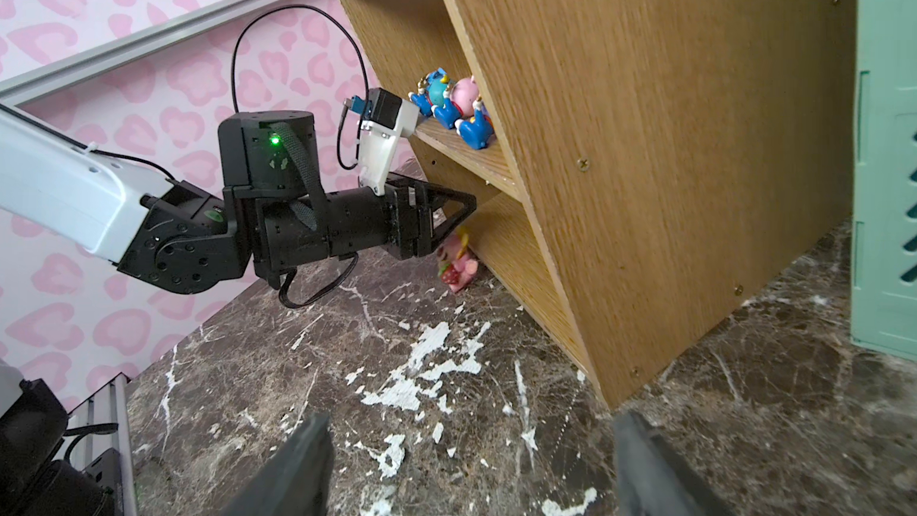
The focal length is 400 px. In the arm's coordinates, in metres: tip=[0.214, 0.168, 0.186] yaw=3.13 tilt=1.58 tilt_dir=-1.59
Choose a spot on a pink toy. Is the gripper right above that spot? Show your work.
Pink toy: at (457, 262)
Spot straight below the gripper: below the picture
Gap right in the picture ~ -0.081 m
Gap up in the picture ~ 0.330 m
Picture right, in the arm's axes = (cos(yaw), sin(yaw)) = (cos(3.13), sin(3.13)) = (-1.000, 0.012)
Picture up, in the arm's axes = (-sin(yaw), cos(yaw)) = (-0.012, -1.000)
Move = gap right * picture right + gap up * picture up = -0.081 * (-1.000, 0.012) + 0.330 * (-0.012, -1.000) = (0.077, -0.331) m
Target = tip + move = (0.214, 0.168) + (0.077, -0.331) = (0.291, -0.163) m
Length of the move = sqrt(0.077**2 + (-0.331)**2) = 0.340 m
Lined up (within 0.02 m)? 0.340 >= 0.02, so no
